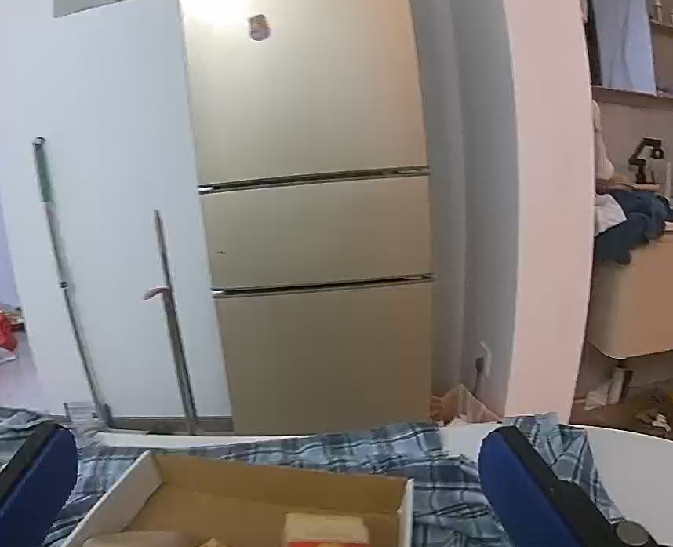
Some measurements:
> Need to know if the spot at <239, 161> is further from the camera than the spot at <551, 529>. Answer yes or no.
Yes
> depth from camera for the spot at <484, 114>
1311 mm
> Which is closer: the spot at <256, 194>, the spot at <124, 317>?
The spot at <256, 194>
